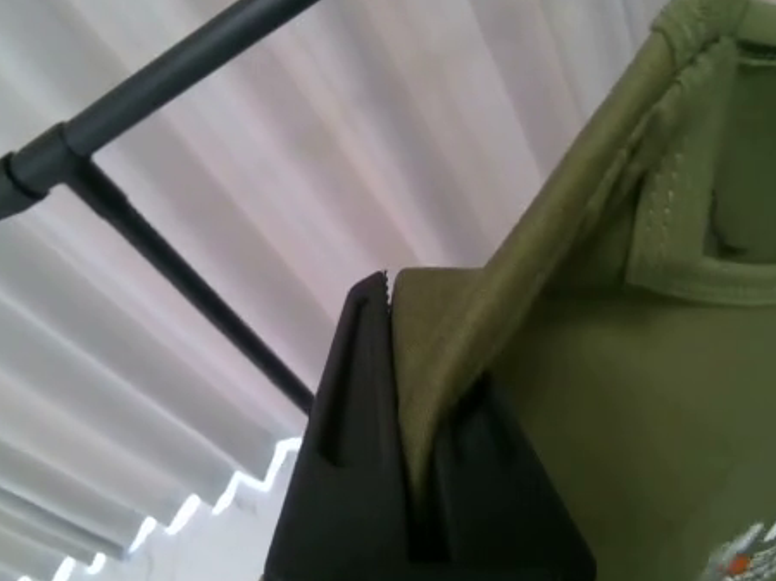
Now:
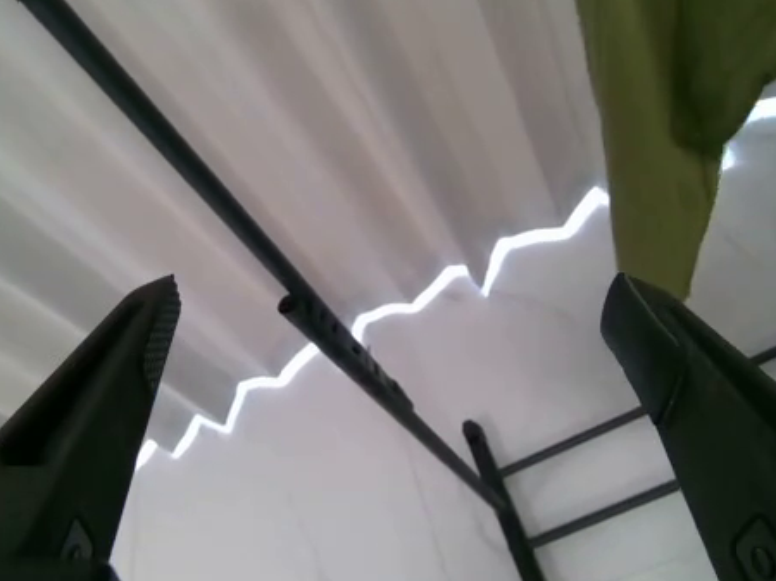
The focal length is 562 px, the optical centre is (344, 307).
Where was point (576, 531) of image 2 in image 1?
out of view
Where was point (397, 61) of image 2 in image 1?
[445, 171]
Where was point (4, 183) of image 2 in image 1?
[78, 270]
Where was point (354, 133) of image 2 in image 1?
[401, 234]
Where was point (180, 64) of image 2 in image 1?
[242, 173]
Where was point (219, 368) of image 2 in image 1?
[261, 440]
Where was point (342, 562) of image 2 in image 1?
out of view
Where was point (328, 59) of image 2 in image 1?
[379, 169]
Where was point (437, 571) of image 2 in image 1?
out of view
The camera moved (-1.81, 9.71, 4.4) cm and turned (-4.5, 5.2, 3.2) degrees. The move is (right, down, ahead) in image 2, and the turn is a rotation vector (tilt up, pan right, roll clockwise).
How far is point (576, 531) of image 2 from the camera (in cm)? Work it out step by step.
In image 1: out of view, so can't triangulate
Estimated depth ≈ 98.8 cm
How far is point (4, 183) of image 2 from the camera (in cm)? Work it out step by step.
In image 1: (78, 270)
Lens distortion: small
Corrected for the turn = (78, 270) rotated by (4.5, -5.2, -3.2) degrees = (7, 240)
Parallax in y = 240 − 183 = 57 px
Pixels from centre = 240 − 307 = -67 px
Depth = (focal length × move down − pixels from centre × move ahead) / parallax = (562 × 9.71 − (-67) × 4.4) / 57 = (5457.02 − (-294.8)) / 57 = 5751.82 / 57 = 100.9 cm
